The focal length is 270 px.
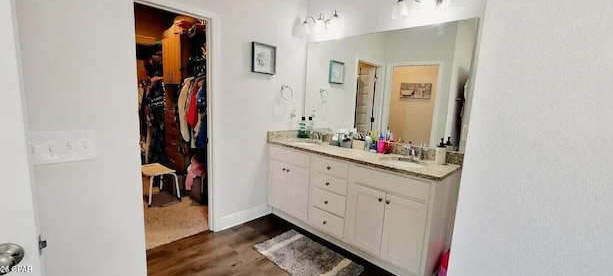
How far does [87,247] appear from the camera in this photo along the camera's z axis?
109 cm

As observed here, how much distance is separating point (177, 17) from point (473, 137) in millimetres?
4032

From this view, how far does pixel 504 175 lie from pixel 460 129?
5.37ft

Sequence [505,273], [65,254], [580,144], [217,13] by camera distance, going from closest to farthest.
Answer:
1. [580,144]
2. [505,273]
3. [65,254]
4. [217,13]

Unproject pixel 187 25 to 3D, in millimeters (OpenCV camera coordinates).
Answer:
(-1484, -1403, 3343)

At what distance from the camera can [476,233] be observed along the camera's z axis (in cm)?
70

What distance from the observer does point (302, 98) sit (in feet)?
10.3

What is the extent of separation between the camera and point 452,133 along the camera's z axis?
7.05 feet

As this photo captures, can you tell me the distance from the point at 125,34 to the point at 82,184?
0.62m

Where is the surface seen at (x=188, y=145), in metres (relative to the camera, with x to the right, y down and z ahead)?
(-1.42, 0.09, 3.23)

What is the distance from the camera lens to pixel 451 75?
7.04 ft

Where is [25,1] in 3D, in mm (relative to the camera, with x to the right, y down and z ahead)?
(-940, -457, 892)

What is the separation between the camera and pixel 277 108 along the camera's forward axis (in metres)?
2.90

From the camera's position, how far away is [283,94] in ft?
9.56

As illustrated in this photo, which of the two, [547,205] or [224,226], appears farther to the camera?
[224,226]

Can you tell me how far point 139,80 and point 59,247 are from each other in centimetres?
410

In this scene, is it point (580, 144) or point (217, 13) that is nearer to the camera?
point (580, 144)

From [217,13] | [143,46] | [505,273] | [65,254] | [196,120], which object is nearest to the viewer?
[505,273]

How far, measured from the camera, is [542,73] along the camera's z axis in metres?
0.59

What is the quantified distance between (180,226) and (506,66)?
2835 millimetres

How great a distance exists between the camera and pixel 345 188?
2.19 meters

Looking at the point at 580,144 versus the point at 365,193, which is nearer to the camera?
the point at 580,144

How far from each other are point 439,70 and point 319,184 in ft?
4.53
